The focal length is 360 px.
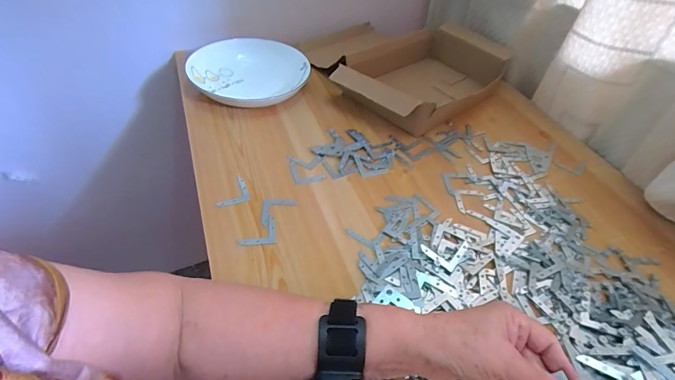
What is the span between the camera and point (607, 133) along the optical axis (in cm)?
60.0

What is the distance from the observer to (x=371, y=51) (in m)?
0.67

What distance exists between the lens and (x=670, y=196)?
0.45 metres

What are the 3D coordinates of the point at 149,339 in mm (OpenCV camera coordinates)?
(-128, 102, 248)

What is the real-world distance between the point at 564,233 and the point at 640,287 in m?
0.09

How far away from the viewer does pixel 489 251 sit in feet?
1.39

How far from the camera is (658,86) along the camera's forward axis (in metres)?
0.53

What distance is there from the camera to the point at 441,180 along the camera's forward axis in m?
0.51

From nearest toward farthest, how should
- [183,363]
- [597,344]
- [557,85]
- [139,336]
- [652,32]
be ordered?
[139,336], [183,363], [597,344], [652,32], [557,85]

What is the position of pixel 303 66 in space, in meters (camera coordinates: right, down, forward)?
(-0.062, -0.226, 0.667)

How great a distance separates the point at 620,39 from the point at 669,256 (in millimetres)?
309

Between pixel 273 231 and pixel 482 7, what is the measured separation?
0.64 meters

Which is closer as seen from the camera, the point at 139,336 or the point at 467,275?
the point at 139,336

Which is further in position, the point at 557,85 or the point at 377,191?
the point at 557,85

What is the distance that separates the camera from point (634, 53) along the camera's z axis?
1.746ft

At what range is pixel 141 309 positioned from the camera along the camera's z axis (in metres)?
0.25

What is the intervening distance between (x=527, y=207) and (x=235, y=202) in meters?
0.38

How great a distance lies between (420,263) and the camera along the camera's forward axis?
40.2 cm

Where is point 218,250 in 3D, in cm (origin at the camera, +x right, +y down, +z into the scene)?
(-13.0, 6.6, 39.8)

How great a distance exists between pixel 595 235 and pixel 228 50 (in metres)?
0.66

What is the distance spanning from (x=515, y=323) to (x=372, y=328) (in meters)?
0.11

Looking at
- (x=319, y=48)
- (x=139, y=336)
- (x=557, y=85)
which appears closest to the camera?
(x=139, y=336)

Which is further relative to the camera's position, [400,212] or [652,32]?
[652,32]
